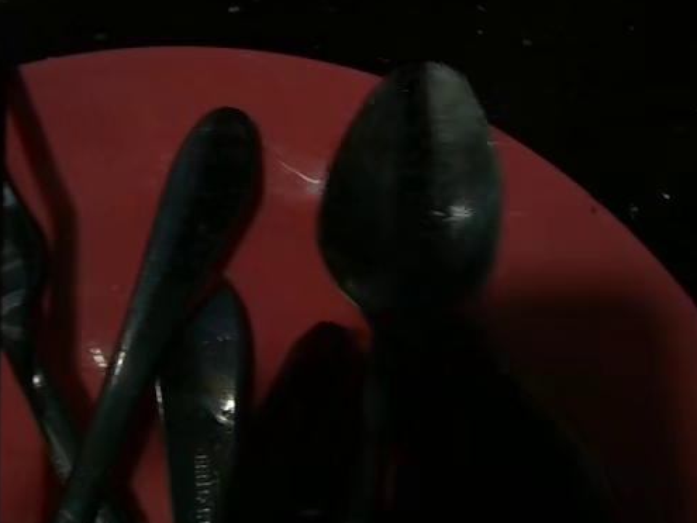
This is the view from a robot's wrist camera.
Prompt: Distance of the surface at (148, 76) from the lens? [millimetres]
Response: The camera is separated from the surface at (148, 76) by 129 millimetres.

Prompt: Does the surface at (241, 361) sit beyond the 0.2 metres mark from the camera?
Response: no

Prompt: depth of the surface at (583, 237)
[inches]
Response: The surface at (583, 237) is at a depth of 4.7 inches.

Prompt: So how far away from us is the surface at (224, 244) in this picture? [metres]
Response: Seen from the camera, the surface at (224, 244) lies at a depth of 0.109 metres.

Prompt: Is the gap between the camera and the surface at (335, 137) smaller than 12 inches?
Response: yes

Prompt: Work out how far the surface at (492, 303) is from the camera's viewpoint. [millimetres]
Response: The depth of the surface at (492, 303) is 113 millimetres.

